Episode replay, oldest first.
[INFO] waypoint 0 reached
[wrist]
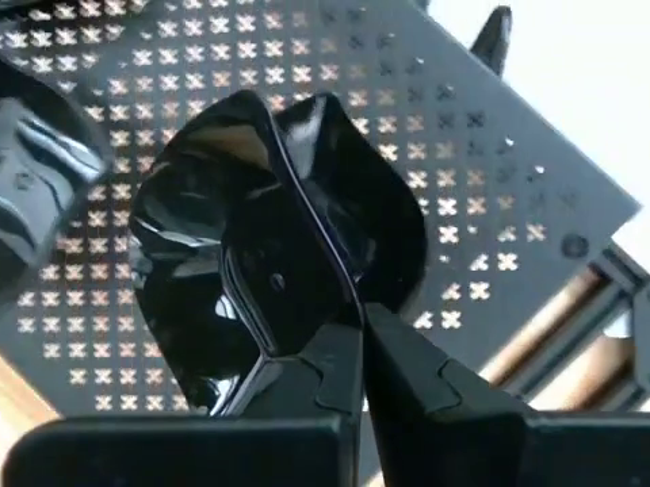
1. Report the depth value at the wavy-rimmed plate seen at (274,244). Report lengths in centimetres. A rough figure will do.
12 cm.
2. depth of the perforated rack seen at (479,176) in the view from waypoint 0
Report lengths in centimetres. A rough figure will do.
17 cm.
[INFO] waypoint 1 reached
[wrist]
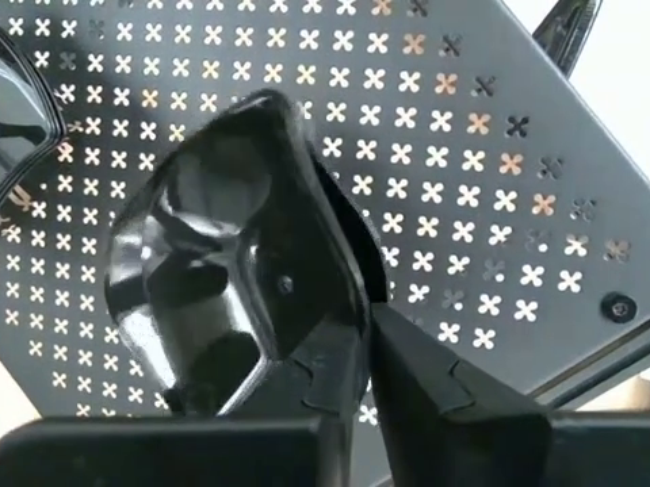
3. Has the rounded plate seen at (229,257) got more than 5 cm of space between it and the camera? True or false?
True.
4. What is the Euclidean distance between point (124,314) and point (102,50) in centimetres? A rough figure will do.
10 cm.
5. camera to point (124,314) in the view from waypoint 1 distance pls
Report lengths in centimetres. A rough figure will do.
13 cm.
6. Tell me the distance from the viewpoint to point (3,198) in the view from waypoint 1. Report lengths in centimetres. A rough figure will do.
13 cm.
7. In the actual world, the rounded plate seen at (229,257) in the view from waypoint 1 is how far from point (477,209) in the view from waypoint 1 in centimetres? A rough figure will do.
8 cm.
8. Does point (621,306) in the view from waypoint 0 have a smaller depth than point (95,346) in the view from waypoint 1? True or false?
False.
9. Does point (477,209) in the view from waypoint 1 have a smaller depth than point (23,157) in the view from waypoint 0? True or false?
True.
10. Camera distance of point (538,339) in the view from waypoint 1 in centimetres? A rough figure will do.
14 cm.
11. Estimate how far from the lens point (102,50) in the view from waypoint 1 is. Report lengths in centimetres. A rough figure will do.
16 cm.
